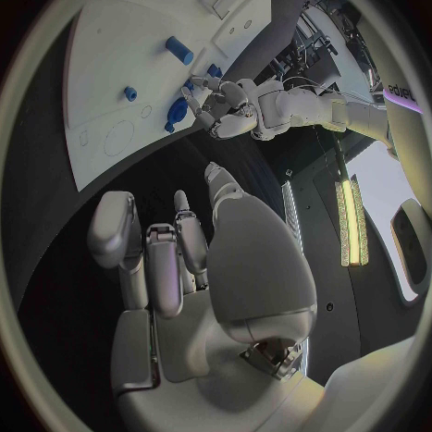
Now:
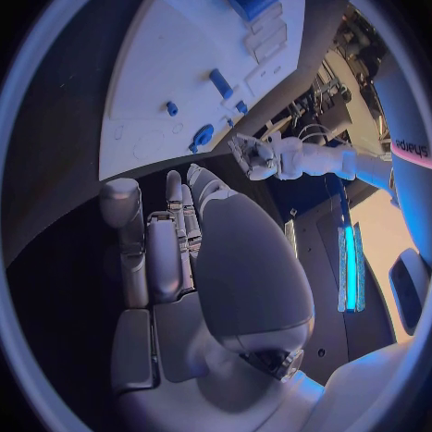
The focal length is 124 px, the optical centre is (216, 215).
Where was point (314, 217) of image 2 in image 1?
[311, 175]
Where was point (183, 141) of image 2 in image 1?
[156, 124]
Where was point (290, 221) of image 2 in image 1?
[287, 182]
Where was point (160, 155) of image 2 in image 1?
[135, 145]
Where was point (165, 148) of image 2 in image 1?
[138, 136]
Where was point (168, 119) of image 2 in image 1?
[132, 106]
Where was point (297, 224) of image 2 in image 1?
[294, 184]
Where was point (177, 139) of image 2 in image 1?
[148, 123]
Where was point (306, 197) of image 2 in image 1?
[300, 156]
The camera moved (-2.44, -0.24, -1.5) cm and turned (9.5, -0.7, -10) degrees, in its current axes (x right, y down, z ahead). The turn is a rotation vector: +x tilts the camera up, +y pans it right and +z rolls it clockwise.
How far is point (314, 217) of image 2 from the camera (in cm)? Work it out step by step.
Match in image 1: (311, 175)
Lens distortion: too large to triangulate
Estimated depth ≈ 235.5 cm
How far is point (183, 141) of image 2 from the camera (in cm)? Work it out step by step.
Match in image 1: (156, 124)
Lens distortion: too large to triangulate
Estimated depth ≈ 27.7 cm
